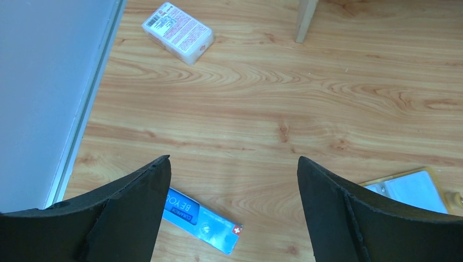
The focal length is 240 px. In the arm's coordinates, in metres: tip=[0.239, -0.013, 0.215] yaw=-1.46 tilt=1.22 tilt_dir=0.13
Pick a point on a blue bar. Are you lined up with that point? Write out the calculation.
Blue bar: at (202, 221)
Spot straight below the gripper: (240, 191)
Offset right in the picture ≈ -0.048 m
Offset up in the picture ≈ -0.041 m
Picture right, in the arm's axes = (cos(yaw), sin(yaw)) = (cos(-1.46), sin(-1.46)) = (0.111, -0.994)
Picture up, in the arm's axes = (-sin(yaw), cos(yaw)) = (0.994, 0.111)
Move = offset right * picture right + offset up * picture up = -0.048 * (0.111, -0.994) + (-0.041) * (0.994, 0.111) = (-0.046, 0.043) m
New position = tip + move = (0.239, -0.013) + (-0.046, 0.043) = (0.193, 0.030) m
Length of the move = sqrt((-0.046)^2 + 0.043^2) = 0.063 m
Lined up (within 0.02 m)? 0.063 >= 0.02, so no
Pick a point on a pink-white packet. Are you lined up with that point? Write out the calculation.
Pink-white packet: at (177, 32)
Spot straight below the gripper: (240, 191)
Offset right in the picture ≈ -0.107 m
Offset up in the picture ≈ 0.260 m
Picture right, in the arm's axes = (cos(yaw), sin(yaw)) = (cos(-1.46), sin(-1.46)) = (0.111, -0.994)
Picture up, in the arm's axes = (-sin(yaw), cos(yaw)) = (0.994, 0.111)
Move = offset right * picture right + offset up * picture up = -0.107 * (0.111, -0.994) + 0.260 * (0.994, 0.111) = (0.247, 0.135) m
New position = tip + move = (0.239, -0.013) + (0.247, 0.135) = (0.486, 0.122) m
Length of the move = sqrt(0.247^2 + 0.135^2) = 0.281 m
Lined up (within 0.02 m)? 0.281 >= 0.02, so no
